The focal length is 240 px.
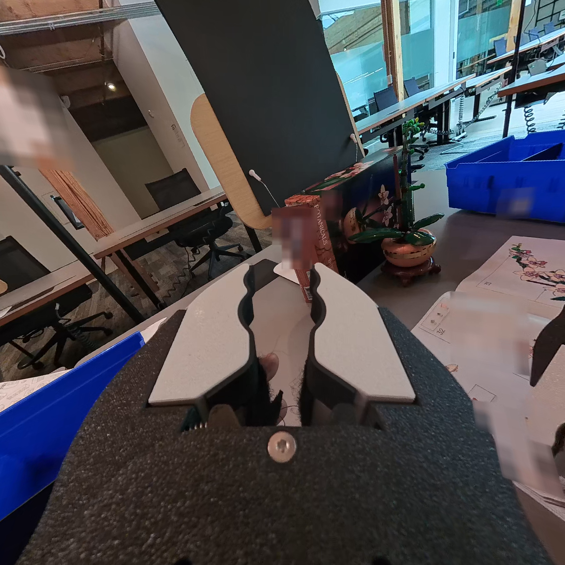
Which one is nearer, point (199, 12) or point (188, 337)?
point (188, 337)

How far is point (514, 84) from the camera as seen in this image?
4.603 feet

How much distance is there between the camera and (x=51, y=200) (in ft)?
14.336

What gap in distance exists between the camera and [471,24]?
4.847 m

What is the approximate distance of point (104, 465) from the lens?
0.051 metres

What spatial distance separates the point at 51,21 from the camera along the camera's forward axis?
2808mm

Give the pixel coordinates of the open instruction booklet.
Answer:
[495, 293]

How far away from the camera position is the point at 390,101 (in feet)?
11.540

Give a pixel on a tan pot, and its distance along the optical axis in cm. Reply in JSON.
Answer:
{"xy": [407, 247], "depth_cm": 37.7}

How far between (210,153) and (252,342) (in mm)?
410

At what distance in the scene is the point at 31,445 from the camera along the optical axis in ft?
1.041

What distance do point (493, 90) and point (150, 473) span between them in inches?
248.20

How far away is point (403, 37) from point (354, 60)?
3.922 feet

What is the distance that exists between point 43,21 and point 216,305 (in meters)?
4.932

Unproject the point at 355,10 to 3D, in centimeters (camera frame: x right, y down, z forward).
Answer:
(130.6, -489.3, 426.8)

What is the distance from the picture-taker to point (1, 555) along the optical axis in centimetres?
21.0

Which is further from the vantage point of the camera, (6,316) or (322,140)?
(6,316)

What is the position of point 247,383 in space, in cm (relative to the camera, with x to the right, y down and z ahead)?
(-1.1, 3.1, 7.2)

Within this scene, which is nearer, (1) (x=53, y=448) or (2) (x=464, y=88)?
(1) (x=53, y=448)
